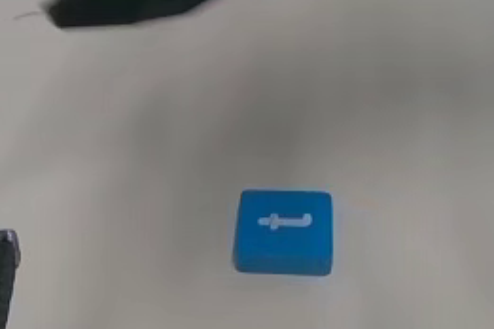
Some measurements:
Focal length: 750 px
How far should the jaws open to grab the blue tile at (x=284, y=225)? Tell me briefly.
Answer:
From the image, the width of the blue tile at (x=284, y=225) is estimated at 3.4cm.
How far does the camera sit from the blue tile at (x=284, y=225)? Tell me briefly.
Answer:
The distance between the lens and the blue tile at (x=284, y=225) is 26.6cm.
